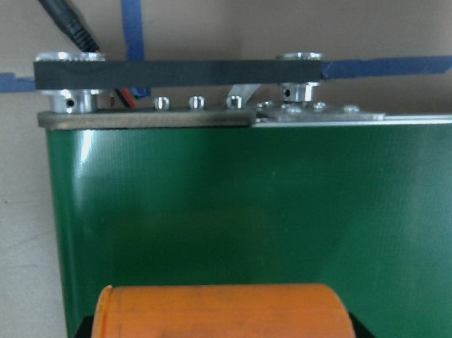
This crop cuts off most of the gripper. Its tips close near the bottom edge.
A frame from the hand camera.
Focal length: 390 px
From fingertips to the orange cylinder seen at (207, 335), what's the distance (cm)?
4.0 cm
